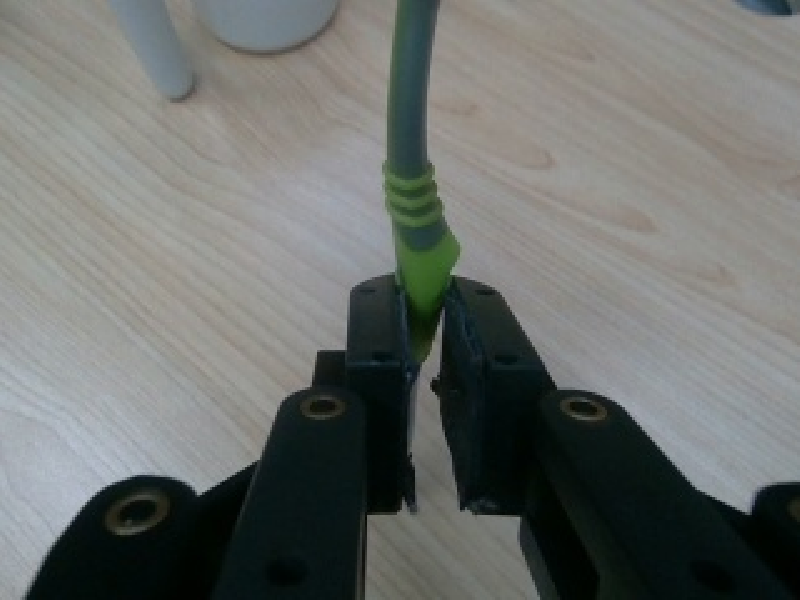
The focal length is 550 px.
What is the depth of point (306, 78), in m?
0.252
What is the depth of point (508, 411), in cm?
7.7
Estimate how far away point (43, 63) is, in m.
0.255
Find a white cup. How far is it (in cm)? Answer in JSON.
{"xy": [263, 26], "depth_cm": 23.9}
